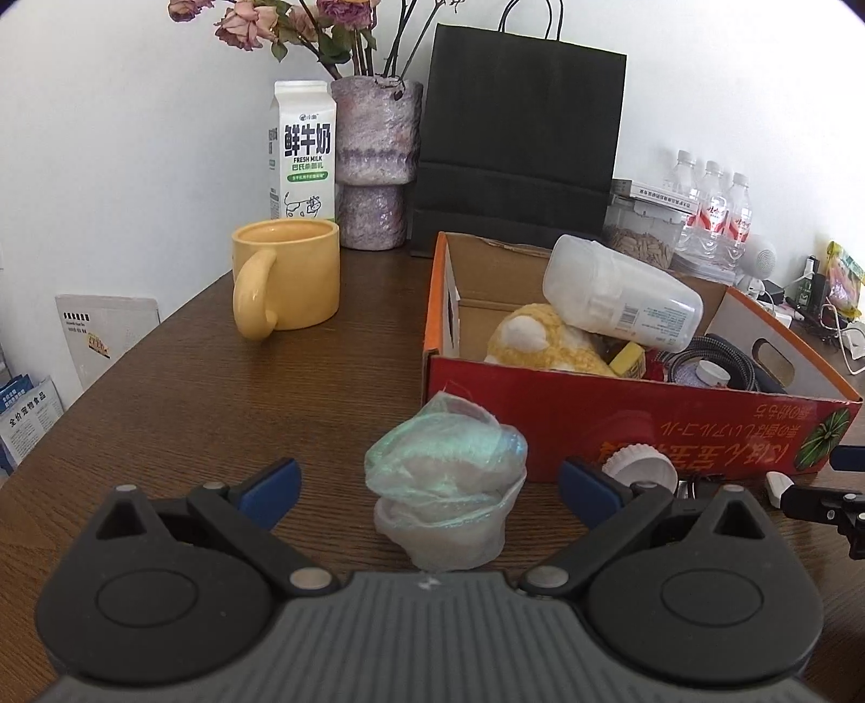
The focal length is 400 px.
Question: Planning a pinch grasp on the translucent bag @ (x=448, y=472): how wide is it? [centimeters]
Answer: The true width of the translucent bag @ (x=448, y=472) is 5.6 cm.

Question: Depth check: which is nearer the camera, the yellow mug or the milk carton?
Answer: Between the milk carton and the yellow mug, the nearer to the camera turns out to be the yellow mug.

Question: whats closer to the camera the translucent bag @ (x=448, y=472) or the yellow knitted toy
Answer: Depth-wise, of the translucent bag @ (x=448, y=472) and the yellow knitted toy, the nearer is the translucent bag.

